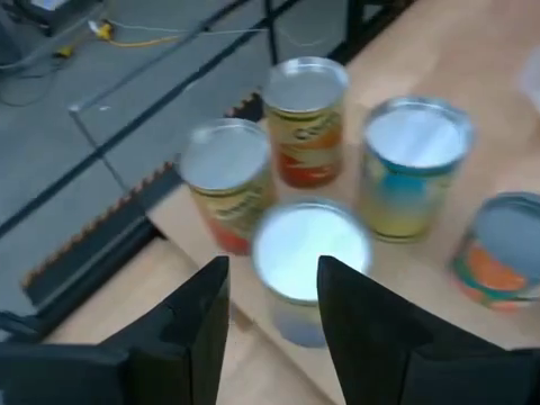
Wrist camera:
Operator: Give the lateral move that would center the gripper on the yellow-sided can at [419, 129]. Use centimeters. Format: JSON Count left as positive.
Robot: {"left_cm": -11.4}
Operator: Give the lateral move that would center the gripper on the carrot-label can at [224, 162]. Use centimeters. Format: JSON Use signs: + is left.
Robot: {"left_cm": 2.1}
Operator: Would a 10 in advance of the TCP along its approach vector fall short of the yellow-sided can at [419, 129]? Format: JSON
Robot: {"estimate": false}
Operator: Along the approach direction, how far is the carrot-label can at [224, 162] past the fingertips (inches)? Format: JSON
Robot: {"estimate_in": 6.5}
